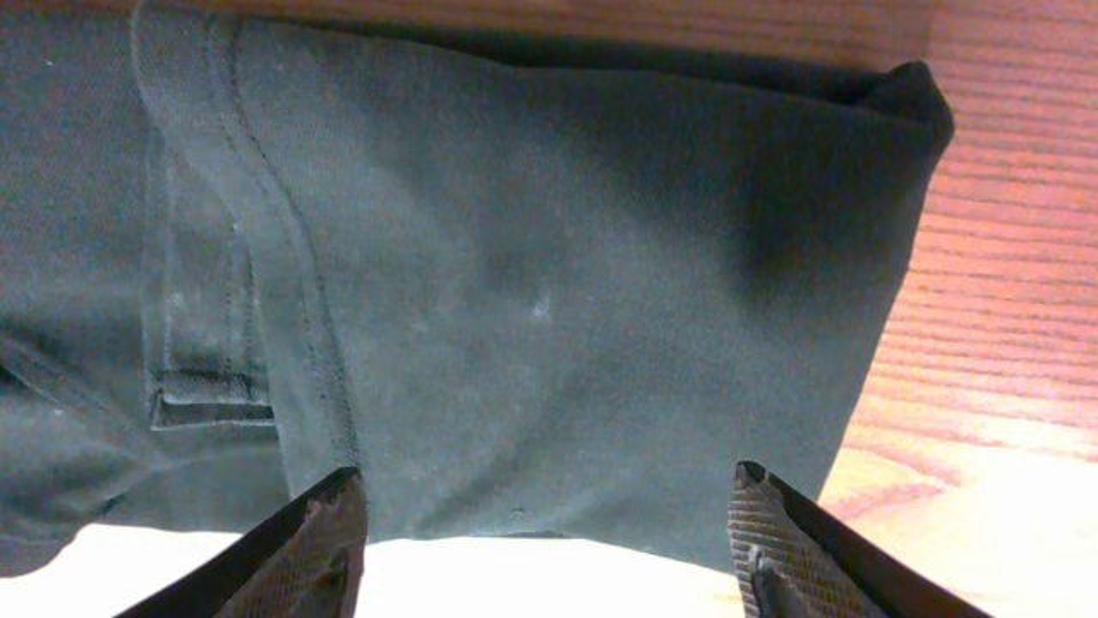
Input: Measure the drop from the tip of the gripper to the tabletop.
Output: About 7.8cm.
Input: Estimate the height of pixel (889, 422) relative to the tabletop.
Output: About 0.0cm.
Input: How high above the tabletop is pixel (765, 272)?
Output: About 1.7cm.
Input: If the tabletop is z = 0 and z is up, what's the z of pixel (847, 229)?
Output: About 1.5cm.
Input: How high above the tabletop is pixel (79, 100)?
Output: About 0.0cm.
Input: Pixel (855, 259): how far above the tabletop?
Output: About 1.6cm.
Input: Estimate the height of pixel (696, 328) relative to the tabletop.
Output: About 1.6cm.
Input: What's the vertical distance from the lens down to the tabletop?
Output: About 14.9cm.
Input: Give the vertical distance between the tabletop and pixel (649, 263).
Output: About 1.6cm.
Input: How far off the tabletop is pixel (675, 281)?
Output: About 1.6cm.
